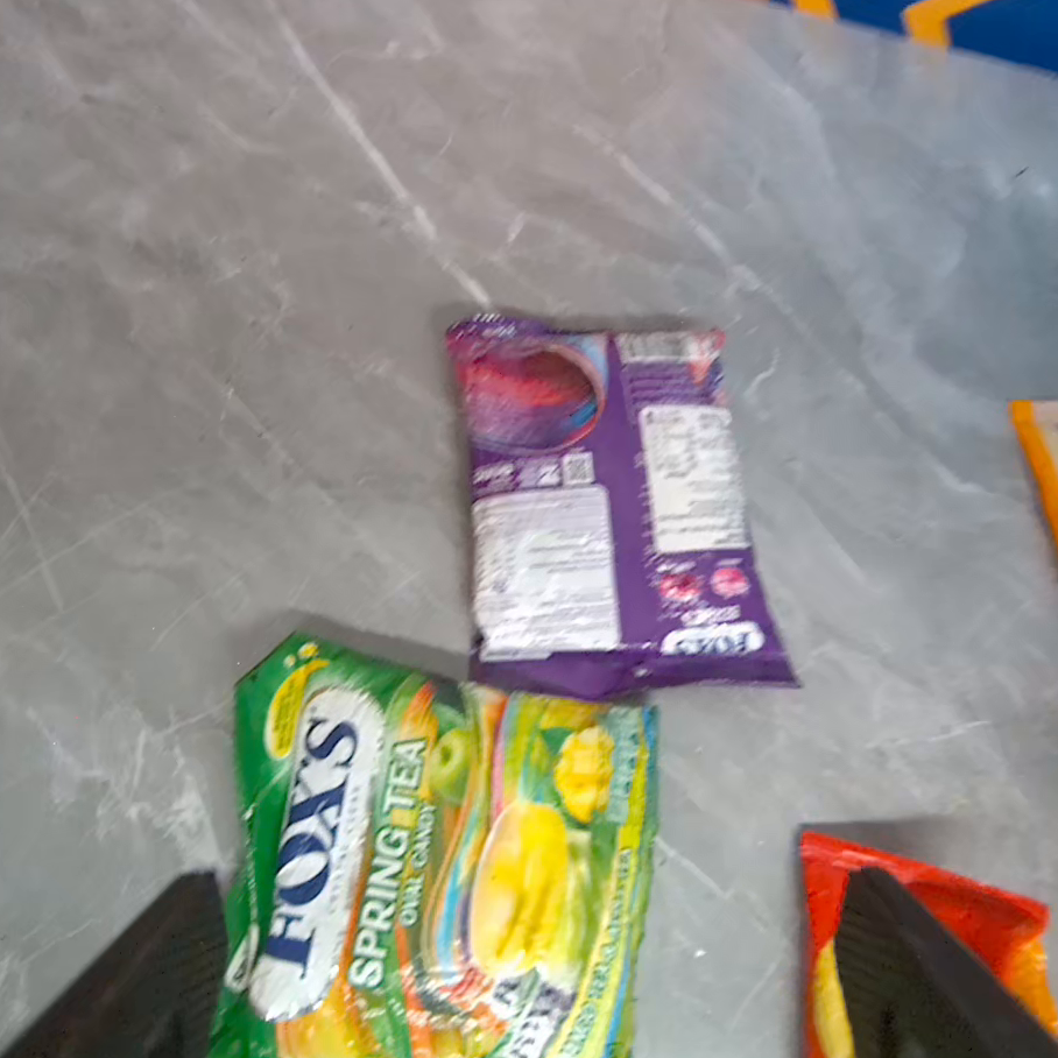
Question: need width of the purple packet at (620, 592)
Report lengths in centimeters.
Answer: The purple packet at (620, 592) is roughly 11.7 cm across.

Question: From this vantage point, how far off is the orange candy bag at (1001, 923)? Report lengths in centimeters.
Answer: The orange candy bag at (1001, 923) has a depth from the camera of 28.2 cm.

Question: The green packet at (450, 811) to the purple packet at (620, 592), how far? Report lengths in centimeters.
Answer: The 3D distance between the green packet at (450, 811) and the purple packet at (620, 592) comes to 10.3 cm.

